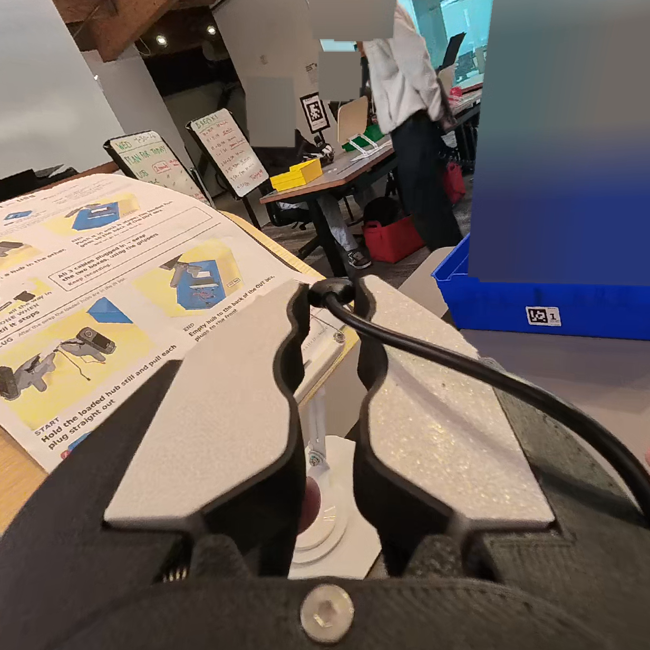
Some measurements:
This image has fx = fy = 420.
Does the spot at pixel 279,370 appear deeper in the image than the spot at pixel 411,498? Yes or no?
Yes
How far from the camera would you say the spot at pixel 540,445 is? In cm, please. Digits only.
7.4
Report the depth value at the spot at pixel 317,328. In cm, please. Digits only.
40.4
